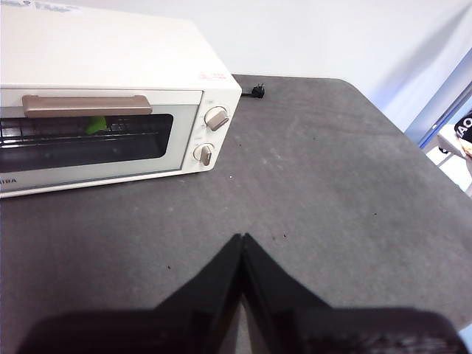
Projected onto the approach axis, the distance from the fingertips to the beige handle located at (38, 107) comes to 252 millimeters.
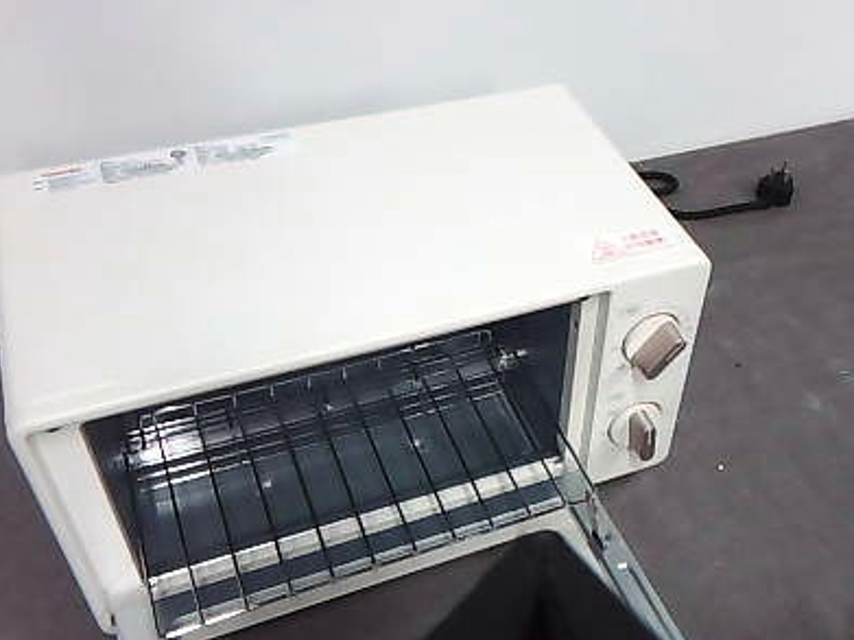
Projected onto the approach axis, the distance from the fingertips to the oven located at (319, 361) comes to 344 millimeters.
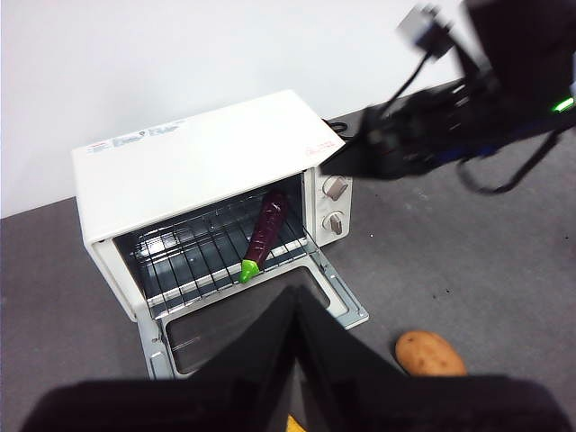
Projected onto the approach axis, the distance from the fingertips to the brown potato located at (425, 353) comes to 314 millimeters.
